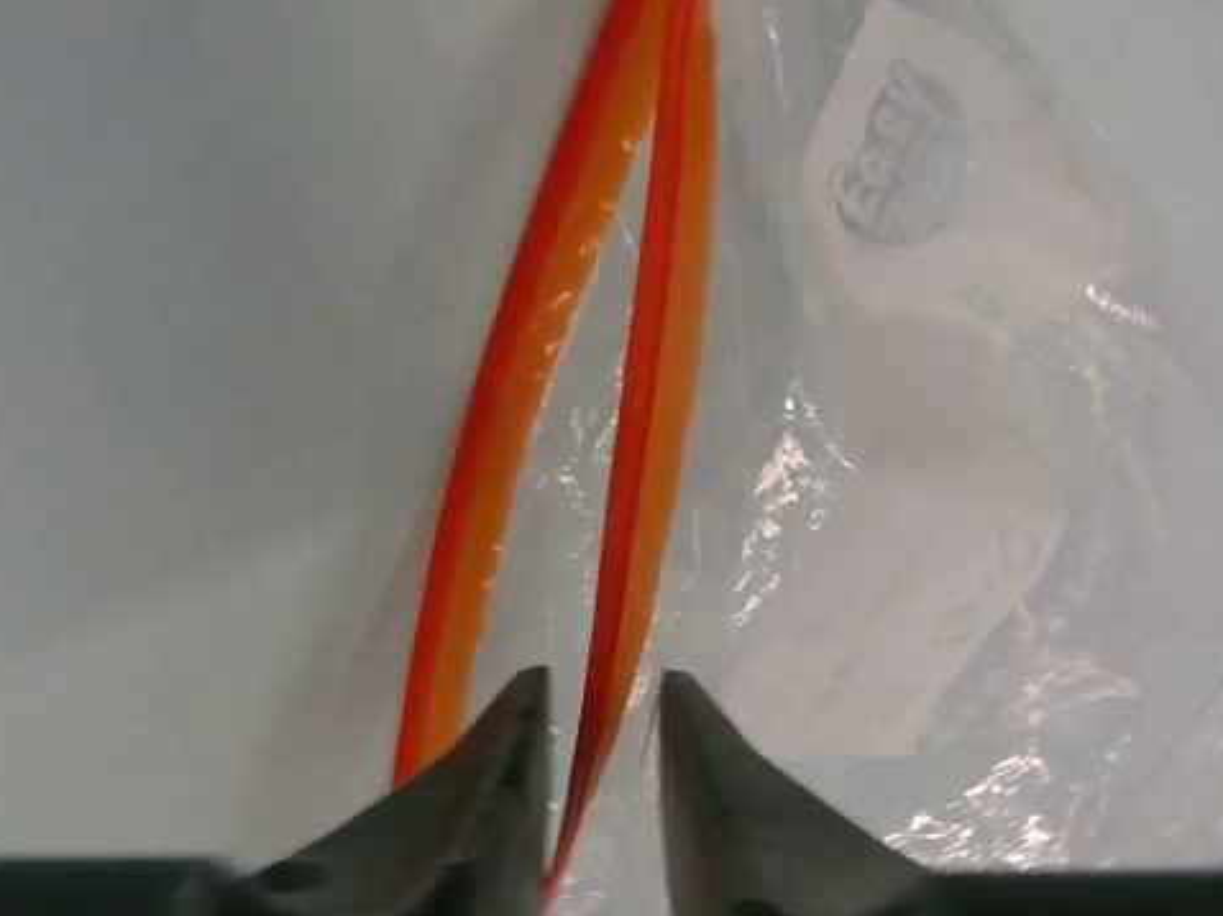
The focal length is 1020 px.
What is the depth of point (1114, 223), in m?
0.255
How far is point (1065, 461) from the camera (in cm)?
28.8
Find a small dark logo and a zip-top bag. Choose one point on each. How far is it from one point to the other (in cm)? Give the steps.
Small dark logo: pixel (899, 154), depth ≈ 20.7 cm
Zip-top bag: pixel (983, 495), depth ≈ 26.9 cm
Gap in the image plane ≈ 7.7 cm
Depth gap = 26.9 - 20.7 = 6.2 cm
Total distance = sqrt(gap in the image plane^2 + depth gap^2) = sqrt(7.7^2 + 6.2^2) = 9.9 cm
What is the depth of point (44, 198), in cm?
13.4
